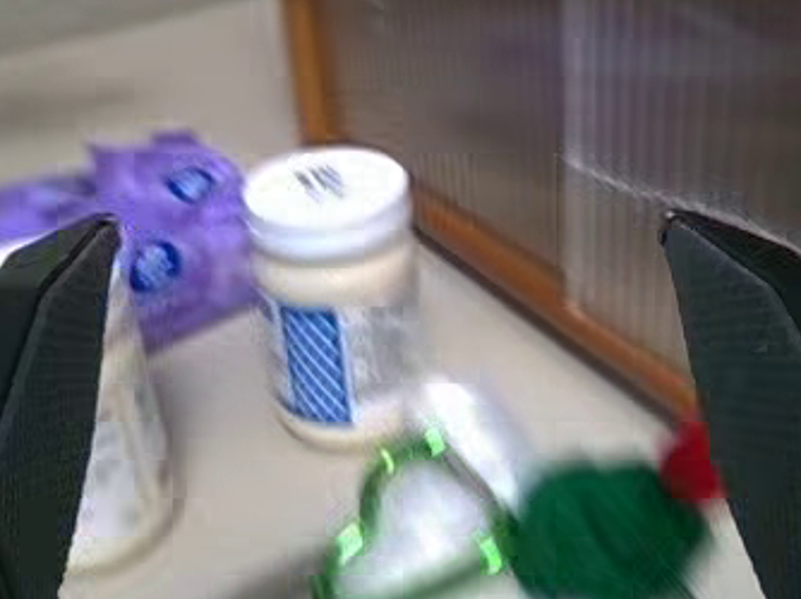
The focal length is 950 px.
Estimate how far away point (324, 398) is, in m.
0.316
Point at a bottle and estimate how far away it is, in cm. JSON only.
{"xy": [329, 209], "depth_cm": 29.6}
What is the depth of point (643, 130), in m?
0.291
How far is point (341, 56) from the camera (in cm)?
46.8
